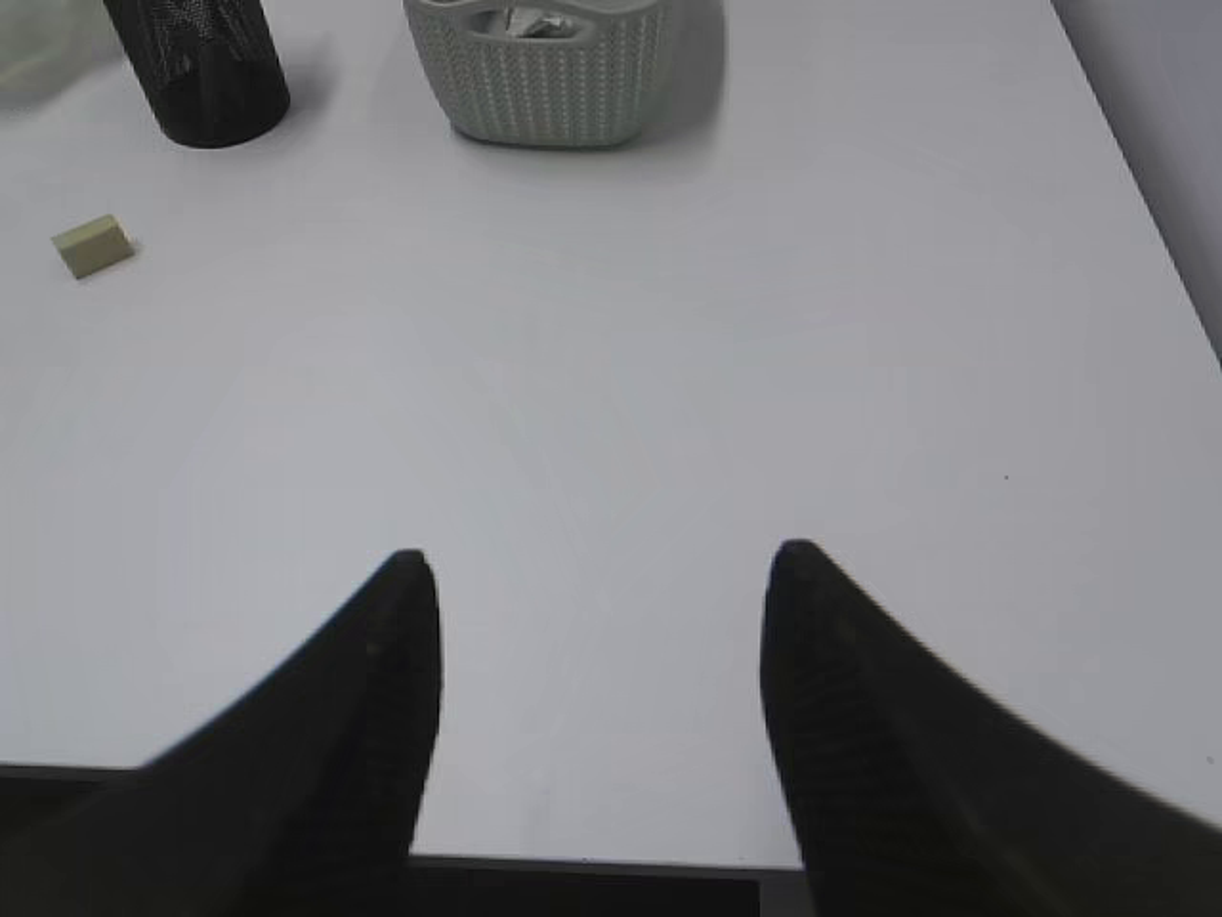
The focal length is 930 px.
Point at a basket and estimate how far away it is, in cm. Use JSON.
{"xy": [583, 90], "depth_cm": 49.2}
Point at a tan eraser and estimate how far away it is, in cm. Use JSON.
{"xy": [90, 247], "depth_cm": 46.7}
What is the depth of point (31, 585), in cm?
36.5
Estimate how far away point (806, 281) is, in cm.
46.1
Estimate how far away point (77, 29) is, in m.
0.595
